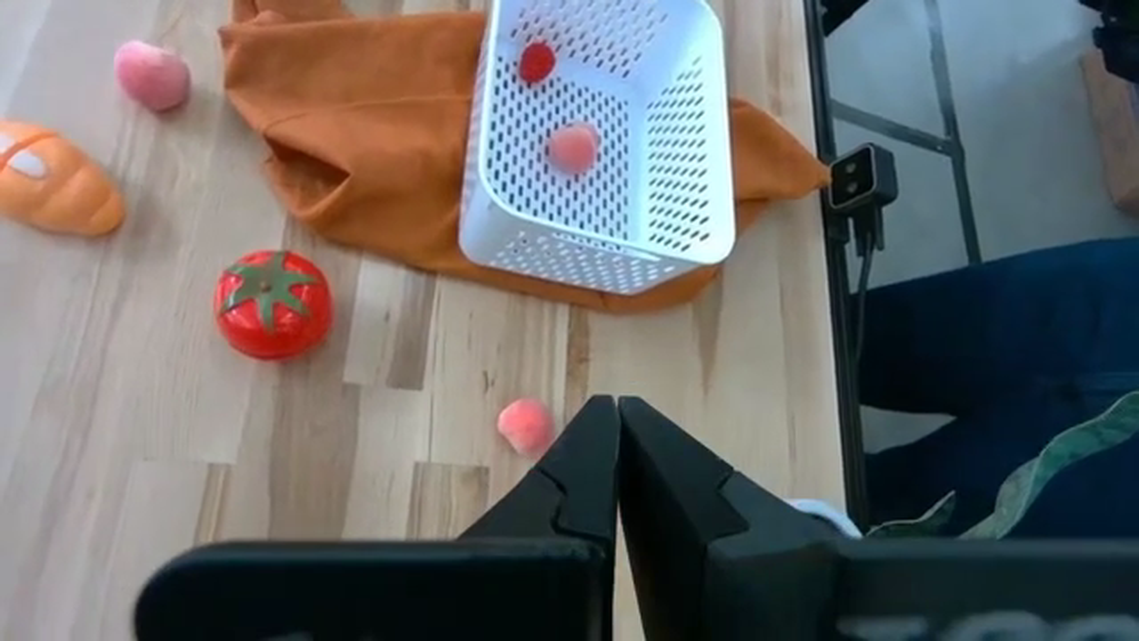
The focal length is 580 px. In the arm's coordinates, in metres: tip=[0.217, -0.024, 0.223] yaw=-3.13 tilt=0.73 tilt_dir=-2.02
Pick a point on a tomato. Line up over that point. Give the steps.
Tomato: at (271, 294)
Where the gripper would land: (436, 475)
Error right in the picture ≈ -0.090 m
Error up in the picture ≈ 0.080 m
Picture right, in the arm's axes = (cos(yaw), sin(yaw)) = (cos(-3.13), sin(-3.13)) = (-1.000, -0.012)
Picture up, in the arm's axes = (-sin(yaw), cos(yaw)) = (0.012, -1.000)
Move = error right · picture right + error up · picture up = -0.090 · (-1.000, -0.012) + 0.080 · (0.012, -1.000) = (0.091, -0.079) m
New position = tip + move = (0.217, -0.024) + (0.091, -0.079) = (0.308, -0.103) m
Length of the move = √(0.091² + (-0.079)²) = 0.121 m
Already lined up (within 0.02 m)? 0.121 ≥ 0.02, so no
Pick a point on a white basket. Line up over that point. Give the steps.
White basket: at (654, 194)
Where the gripper would land: (436, 475)
Error right in the picture ≈ 0.134 m
Error up in the picture ≈ 0.190 m
Picture right, in the arm's axes = (cos(yaw), sin(yaw)) = (cos(-3.13), sin(-3.13)) = (-1.000, -0.012)
Picture up, in the arm's axes = (-sin(yaw), cos(yaw)) = (0.012, -1.000)
Move = error right · picture right + error up · picture up = 0.134 · (-1.000, -0.012) + 0.190 · (0.012, -1.000) = (-0.132, -0.192) m
New position = tip + move = (0.217, -0.024) + (-0.132, -0.192) = (0.085, -0.216) m
Length of the move = √((-0.132)² + (-0.192)²) = 0.233 m
Already lined up (within 0.02 m)? 0.233 ≥ 0.02, so no
